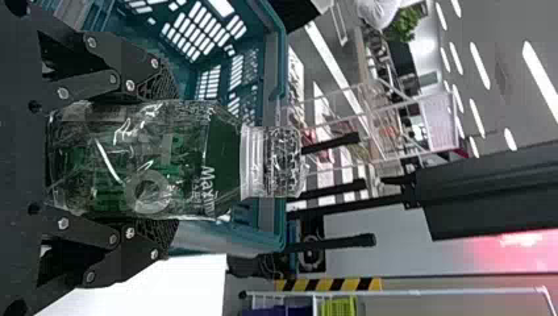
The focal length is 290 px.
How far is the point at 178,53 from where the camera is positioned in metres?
0.63

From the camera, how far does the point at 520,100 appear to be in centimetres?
425.8

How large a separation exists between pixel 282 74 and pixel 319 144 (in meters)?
1.38

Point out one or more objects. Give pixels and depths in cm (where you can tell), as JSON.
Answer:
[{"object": "crate", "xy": [279, 73], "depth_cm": 52.3}, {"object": "bottle", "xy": [141, 161]}]

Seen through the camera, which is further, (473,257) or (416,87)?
(416,87)

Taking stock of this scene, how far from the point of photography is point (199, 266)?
22.81 inches

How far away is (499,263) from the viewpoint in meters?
1.60

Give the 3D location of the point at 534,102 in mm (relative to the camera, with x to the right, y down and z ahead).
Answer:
(3420, -744, 3850)

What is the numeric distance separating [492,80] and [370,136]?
4.46 m

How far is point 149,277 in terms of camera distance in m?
0.48

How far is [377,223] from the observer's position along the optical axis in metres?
2.04

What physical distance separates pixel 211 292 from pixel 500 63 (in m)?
5.82

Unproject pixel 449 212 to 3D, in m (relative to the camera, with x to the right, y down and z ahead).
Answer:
(0.691, 0.232, 1.180)

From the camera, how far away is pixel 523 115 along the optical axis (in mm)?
4254

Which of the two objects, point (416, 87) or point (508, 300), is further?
point (416, 87)

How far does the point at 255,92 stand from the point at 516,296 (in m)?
1.77

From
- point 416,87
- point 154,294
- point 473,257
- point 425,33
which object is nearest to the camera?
point 154,294

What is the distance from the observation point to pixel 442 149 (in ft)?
7.08
